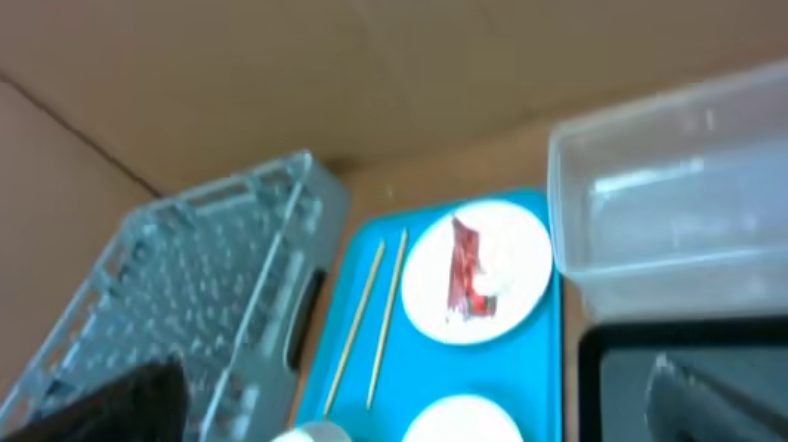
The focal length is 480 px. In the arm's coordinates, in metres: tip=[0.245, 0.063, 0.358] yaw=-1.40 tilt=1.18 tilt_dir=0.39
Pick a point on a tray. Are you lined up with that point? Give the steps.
Tray: at (506, 368)
Where the gripper would land if lowered vertically: below the picture
Error right in the picture ≈ -0.098 m
Error up in the picture ≈ 0.149 m
Picture right, in the arm's axes = (cos(yaw), sin(yaw)) = (cos(-1.40), sin(-1.40)) = (0.170, -0.985)
Picture up, in the arm's axes = (-sin(yaw), cos(yaw)) = (0.985, 0.170)
Move = error right × picture right + error up × picture up = -0.098 × (0.170, -0.985) + 0.149 × (0.985, 0.170) = (0.130, 0.122) m
Target = tip + move = (0.245, 0.063) + (0.130, 0.122) = (0.375, 0.185) m
Distance to move = √(0.130² + 0.122²) = 0.178 m
Lined up (within 0.02 m)? 0.178 ≥ 0.02, so no
